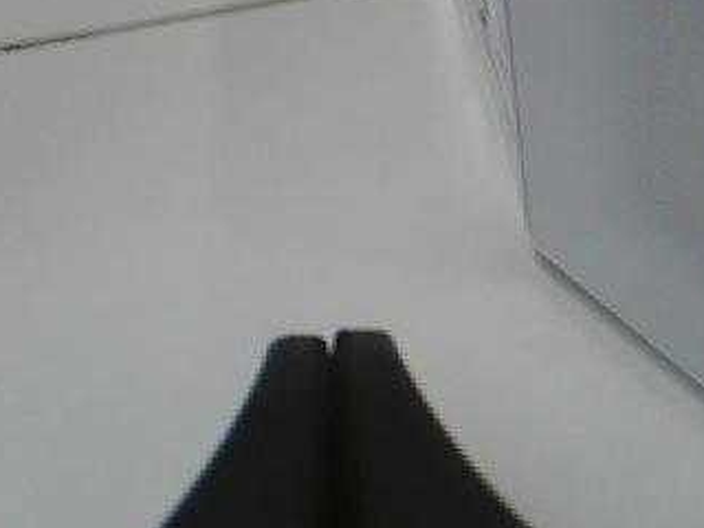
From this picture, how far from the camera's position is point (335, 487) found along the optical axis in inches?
3.93

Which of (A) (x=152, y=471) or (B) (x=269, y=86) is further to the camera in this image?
(B) (x=269, y=86)

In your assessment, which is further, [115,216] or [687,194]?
[115,216]

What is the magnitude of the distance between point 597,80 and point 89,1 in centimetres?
41.0

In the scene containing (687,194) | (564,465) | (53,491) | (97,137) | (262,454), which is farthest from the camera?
(97,137)

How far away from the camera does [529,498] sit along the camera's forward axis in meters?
0.368

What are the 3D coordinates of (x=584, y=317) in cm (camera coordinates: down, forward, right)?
(2.0, 41.4, 8.7)

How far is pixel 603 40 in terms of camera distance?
319mm

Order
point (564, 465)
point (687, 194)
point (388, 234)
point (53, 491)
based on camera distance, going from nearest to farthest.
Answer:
1. point (687, 194)
2. point (564, 465)
3. point (53, 491)
4. point (388, 234)

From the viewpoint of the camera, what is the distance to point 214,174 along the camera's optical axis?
20.26 inches

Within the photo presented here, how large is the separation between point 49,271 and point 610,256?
249 millimetres

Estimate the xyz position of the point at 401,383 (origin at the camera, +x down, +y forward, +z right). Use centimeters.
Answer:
(1.1, 10.4, 0.5)

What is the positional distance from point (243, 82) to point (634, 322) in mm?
256

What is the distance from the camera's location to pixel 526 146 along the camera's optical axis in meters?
0.394

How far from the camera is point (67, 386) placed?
440mm

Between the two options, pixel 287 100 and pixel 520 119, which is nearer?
pixel 520 119

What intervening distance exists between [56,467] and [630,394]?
21.0 centimetres

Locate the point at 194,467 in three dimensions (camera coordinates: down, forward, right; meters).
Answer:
(0.073, 0.401, -0.057)

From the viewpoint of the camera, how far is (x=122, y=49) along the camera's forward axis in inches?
23.92

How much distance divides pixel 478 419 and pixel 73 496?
0.148 m

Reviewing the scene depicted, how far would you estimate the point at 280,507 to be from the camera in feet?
0.282

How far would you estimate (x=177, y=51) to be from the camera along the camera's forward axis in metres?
0.595

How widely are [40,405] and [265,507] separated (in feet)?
1.217
